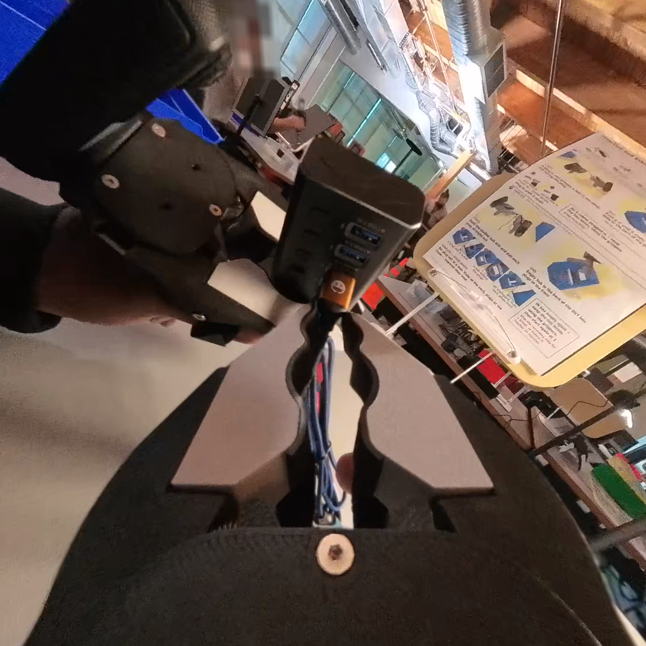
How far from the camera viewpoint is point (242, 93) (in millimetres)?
1907

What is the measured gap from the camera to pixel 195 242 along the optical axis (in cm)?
14.9

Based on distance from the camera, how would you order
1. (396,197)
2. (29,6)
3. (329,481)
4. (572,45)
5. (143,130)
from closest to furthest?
(396,197) → (143,130) → (329,481) → (29,6) → (572,45)

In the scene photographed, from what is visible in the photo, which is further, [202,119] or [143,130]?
[202,119]

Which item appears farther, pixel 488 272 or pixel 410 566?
pixel 488 272

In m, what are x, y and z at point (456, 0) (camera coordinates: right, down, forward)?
(1.239, -2.964, 3.004)

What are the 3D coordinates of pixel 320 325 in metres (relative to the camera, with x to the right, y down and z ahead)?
(-0.001, 0.002, 0.142)

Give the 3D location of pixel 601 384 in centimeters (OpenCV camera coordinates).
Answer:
(337.1, 74.8, 360.2)

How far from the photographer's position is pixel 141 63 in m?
0.093

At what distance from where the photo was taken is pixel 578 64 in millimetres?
3549

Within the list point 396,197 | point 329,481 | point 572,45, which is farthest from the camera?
point 572,45

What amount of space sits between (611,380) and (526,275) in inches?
193.32

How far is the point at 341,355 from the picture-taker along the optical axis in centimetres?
46.4

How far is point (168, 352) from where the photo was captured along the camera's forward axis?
266mm

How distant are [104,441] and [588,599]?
225 millimetres

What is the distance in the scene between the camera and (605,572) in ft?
8.692

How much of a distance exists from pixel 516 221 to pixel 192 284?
1.845ft

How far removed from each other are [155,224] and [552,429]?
2.215 meters

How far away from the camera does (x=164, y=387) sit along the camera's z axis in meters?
0.240

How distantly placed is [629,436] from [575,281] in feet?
16.330

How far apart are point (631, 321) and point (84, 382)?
64.5cm

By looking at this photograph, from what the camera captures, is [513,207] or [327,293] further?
[513,207]

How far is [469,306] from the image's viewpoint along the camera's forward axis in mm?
516
